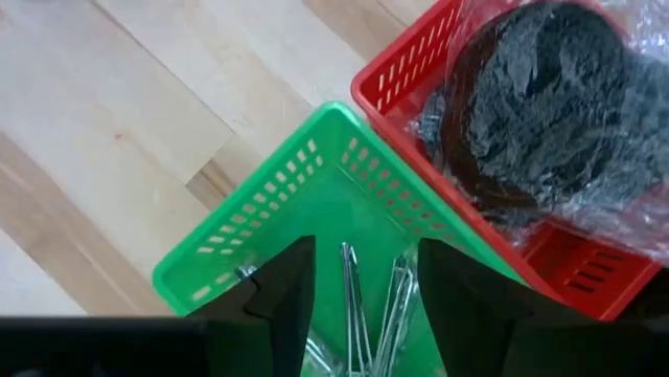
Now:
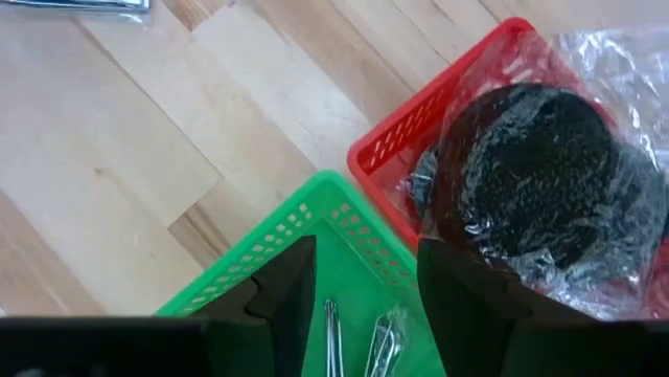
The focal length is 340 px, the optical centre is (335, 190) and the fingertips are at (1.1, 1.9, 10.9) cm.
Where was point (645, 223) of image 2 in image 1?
[665, 127]
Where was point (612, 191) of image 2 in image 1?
[627, 99]
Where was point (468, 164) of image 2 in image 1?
[475, 93]
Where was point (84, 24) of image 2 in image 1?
out of view
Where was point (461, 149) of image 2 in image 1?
[467, 79]
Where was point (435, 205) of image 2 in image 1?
[444, 142]
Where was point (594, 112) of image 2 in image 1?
[600, 19]
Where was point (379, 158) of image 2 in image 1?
[387, 98]
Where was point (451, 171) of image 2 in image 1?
[458, 104]
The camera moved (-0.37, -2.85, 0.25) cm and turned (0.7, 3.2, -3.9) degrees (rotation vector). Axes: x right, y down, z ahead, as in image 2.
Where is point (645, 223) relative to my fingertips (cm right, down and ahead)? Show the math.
In image 1: (665, 127)
Lens distortion: small
Corrected for the turn = (665, 127) rotated by (-0.7, -3.2, 3.9) degrees = (633, 155)
Parallax in y = 155 − 223 = -68 px
Pixels from centre = 155 − 190 = -35 px
Depth = (focal length × move down − pixels from centre × move ahead) / parallax = (340 × (-2.85) − (-35) × 0.25) / (-68) = (-969 − (-8.75)) / (-68) = -960.25 / (-68) = 14.1 cm
Right of the camera = (x − centre x) × depth / focal length = (645 − 335) × 14.1 / 340 = 12.9 cm
Down from the camera = (y − centre y) × depth / focal length = (223 − 190) × 14.1 / 340 = 1.4 cm
From the fingertips = (right, down, depth) − fingertips = (12.9, 1.4, 14.1) − (1.1, 1.9, 10.9) = (11.8, -0.5, 3.2) cm
Between the fingers? no
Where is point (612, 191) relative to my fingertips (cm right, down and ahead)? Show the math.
In image 1: (627, 99)
Lens distortion: small
Corrected for the turn = (627, 99) rotated by (-0.7, -3.2, 3.9) degrees = (600, 126)
Parallax in y = 126 − 191 = -65 px
Pixels from centre = 126 − 190 = -64 px
Depth = (focal length × move down − pixels from centre × move ahead) / parallax = (340 × (-2.85) − (-64) × 0.25) / (-65) = (-969 − (-16)) / (-65) = -953 / (-65) = 14.7 cm
Right of the camera = (x − centre x) × depth / focal length = (612 − 335) × 14.7 / 340 = 12.0 cm
Down from the camera = (y − centre y) × depth / focal length = (191 − 190) × 14.7 / 340 = 0.0 cm
From the fingertips = (right, down, depth) − fingertips = (12.0, 0.0, 14.7) − (1.1, 1.9, 10.9) = (10.9, -1.9, 3.8) cm
Between the fingers? no
